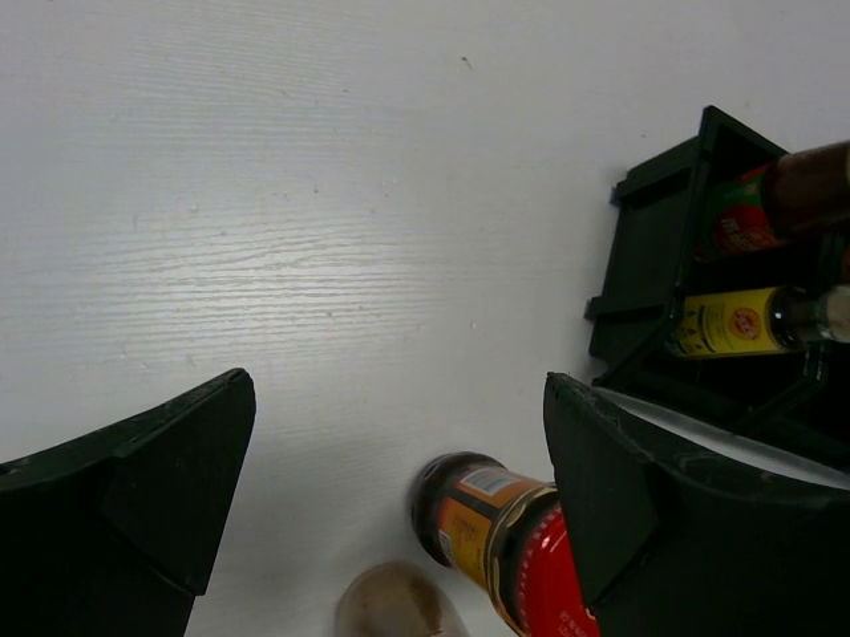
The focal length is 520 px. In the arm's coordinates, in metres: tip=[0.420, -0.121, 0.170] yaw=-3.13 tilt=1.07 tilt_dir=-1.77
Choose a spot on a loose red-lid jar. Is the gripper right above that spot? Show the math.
Loose red-lid jar: pixel (498, 538)
Where the gripper would land: (307, 391)
Offset right in the image ≈ 0.062 m
Offset up in the image ≈ -0.061 m
Image right, in the arm's axes = (cos(yaw), sin(yaw)) = (cos(-3.13), sin(-3.13)) = (-1.000, -0.012)
Image up, in the arm's axes = (-sin(yaw), cos(yaw)) = (0.012, -1.000)
Move = offset right × image right + offset up × image up = 0.062 × (-1.000, -0.012) + (-0.061) × (0.012, -1.000) = (-0.063, 0.060) m
Goal = tip + move = (0.420, -0.121) + (-0.063, 0.060) = (0.357, -0.061) m
Distance to move = √((-0.063)² + 0.060²) = 0.087 m
Lined up (within 0.02 m)? 0.087 ≥ 0.02, so no
